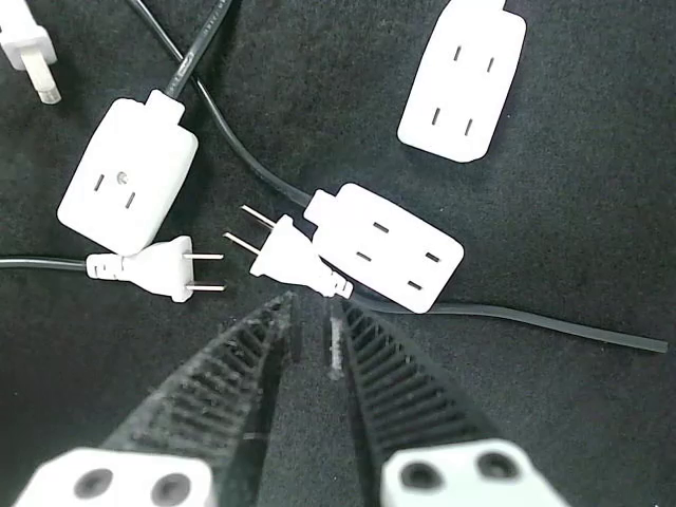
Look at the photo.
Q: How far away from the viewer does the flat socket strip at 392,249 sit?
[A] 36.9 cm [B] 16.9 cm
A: B
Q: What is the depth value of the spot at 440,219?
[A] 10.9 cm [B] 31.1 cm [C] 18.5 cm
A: C
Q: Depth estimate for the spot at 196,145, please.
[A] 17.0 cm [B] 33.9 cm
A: A
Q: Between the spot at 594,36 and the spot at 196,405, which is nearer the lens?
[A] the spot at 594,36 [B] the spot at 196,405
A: B
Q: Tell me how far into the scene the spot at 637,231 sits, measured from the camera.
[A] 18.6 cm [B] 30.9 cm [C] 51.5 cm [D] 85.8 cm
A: A
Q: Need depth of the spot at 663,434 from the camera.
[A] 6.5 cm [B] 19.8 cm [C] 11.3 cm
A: B
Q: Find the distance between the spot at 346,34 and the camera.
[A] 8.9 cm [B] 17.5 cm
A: B
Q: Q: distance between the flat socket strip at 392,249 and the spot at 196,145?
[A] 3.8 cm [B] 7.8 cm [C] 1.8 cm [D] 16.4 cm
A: B
